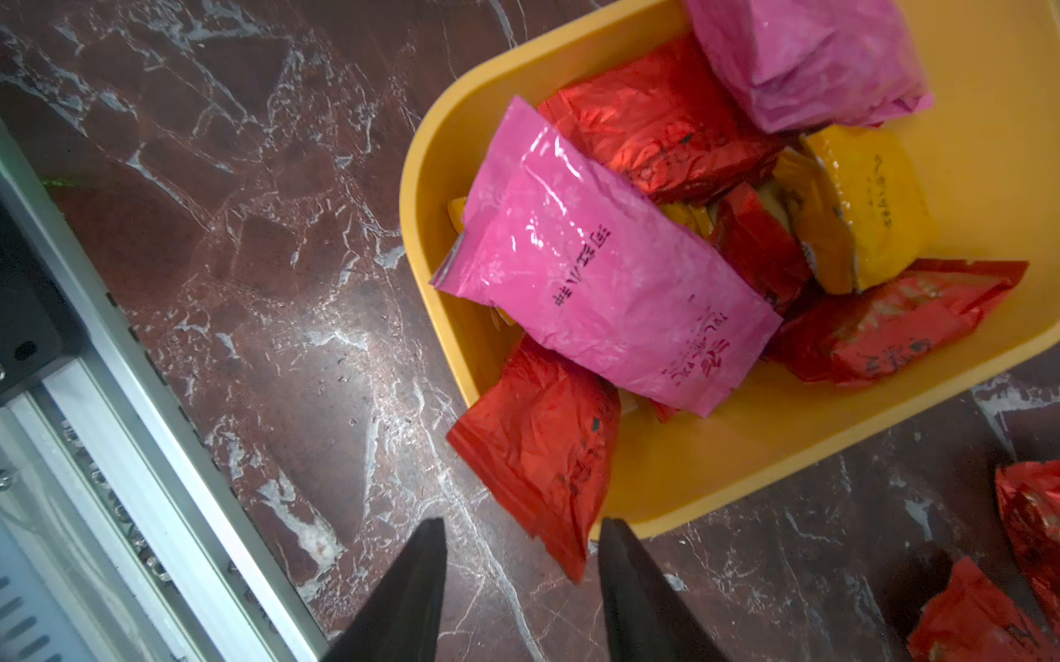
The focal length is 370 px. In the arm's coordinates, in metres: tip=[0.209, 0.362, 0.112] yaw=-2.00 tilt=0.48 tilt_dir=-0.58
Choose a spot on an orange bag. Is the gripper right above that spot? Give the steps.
Orange bag: at (866, 207)
Going straight down, the gripper lands at: (520, 520)
Error right in the image ≈ 0.128 m
Error up in the image ≈ 0.093 m
Image right, in the arm's axes = (cos(yaw), sin(yaw)) = (cos(-2.00), sin(-2.00)) = (-0.416, -0.909)
Image up, in the arm's axes = (-sin(yaw), cos(yaw)) = (0.909, -0.416)
Move = error right × image right + error up × image up = 0.128 × (-0.416, -0.909) + 0.093 × (0.909, -0.416) = (0.031, -0.155) m
Goal = tip + move = (0.209, 0.362) + (0.031, -0.155) = (0.240, 0.207) m
Distance to move = √(0.031² + (-0.155)²) = 0.158 m
Lined up (within 0.02 m)? 0.158 ≥ 0.02, so no
